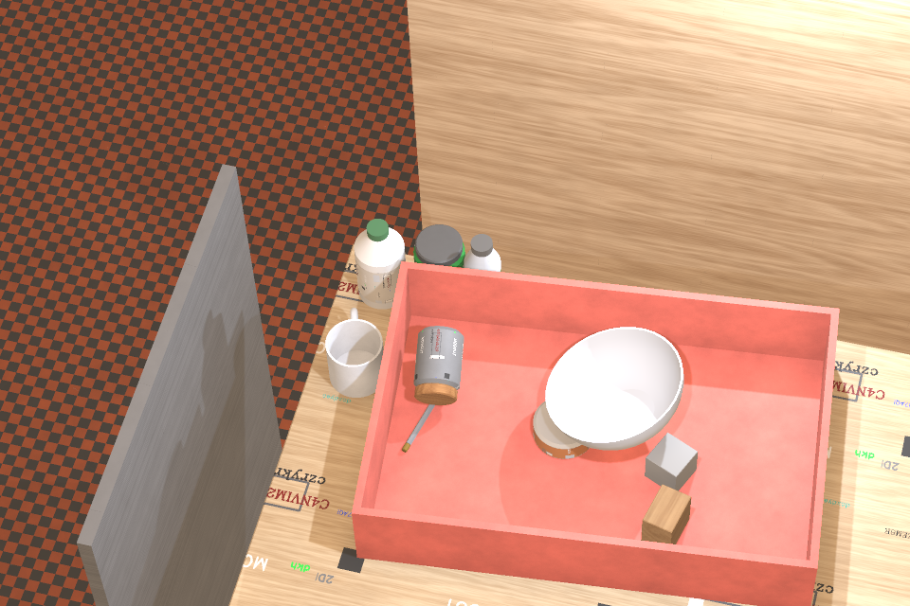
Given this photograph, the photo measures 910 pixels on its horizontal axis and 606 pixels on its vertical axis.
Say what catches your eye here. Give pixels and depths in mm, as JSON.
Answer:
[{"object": "mug", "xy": [354, 356], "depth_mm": 3680}, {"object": "bowl", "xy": [615, 388], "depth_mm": 3589}]

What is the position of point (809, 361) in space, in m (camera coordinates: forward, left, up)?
(3.655, -0.490, -0.081)

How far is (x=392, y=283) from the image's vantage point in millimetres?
3681

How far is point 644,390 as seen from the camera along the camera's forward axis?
3573mm

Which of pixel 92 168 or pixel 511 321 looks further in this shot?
pixel 92 168

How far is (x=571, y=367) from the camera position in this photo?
3.58 metres

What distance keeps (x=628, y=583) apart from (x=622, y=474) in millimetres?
174

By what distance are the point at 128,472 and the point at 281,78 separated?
64.38 inches

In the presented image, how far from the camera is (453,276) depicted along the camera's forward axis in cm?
362.0

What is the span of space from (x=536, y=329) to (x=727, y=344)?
26.8cm

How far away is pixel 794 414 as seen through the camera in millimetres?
3608

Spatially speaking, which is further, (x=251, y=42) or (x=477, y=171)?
(x=251, y=42)

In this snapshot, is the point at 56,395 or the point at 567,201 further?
the point at 56,395

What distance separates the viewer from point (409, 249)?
4764 millimetres

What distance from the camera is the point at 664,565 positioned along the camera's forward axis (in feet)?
11.15

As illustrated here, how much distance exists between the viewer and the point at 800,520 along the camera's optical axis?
11.535 ft

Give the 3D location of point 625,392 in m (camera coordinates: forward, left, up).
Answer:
(3.581, -0.231, -0.122)

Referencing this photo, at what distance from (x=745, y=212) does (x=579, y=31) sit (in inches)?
17.75
